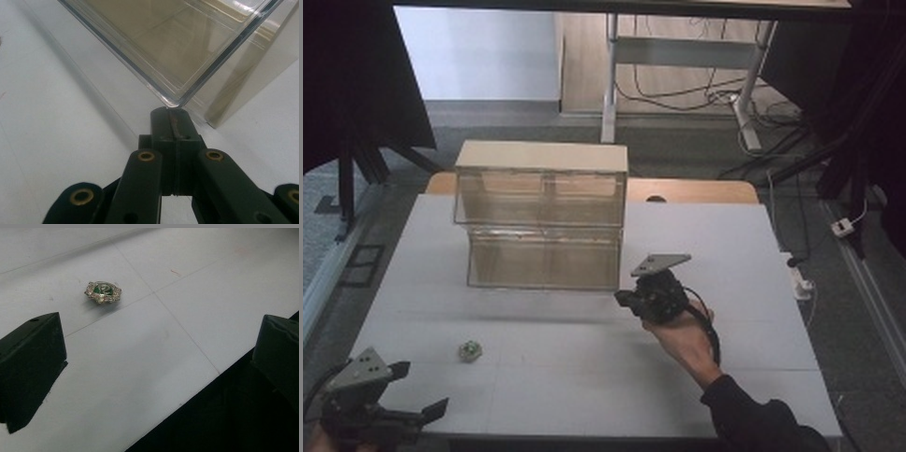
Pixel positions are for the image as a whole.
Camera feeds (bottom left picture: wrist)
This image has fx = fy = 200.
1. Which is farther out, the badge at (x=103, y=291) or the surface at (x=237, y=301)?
The surface at (x=237, y=301).
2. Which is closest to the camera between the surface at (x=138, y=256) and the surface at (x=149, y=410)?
The surface at (x=149, y=410).
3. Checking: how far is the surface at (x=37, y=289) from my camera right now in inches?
7.7 inches.
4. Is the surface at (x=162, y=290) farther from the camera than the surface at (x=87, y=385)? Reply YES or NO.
YES.
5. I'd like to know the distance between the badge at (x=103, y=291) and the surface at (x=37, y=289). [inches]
2.5 inches.
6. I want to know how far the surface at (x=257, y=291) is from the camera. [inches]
9.9 inches.
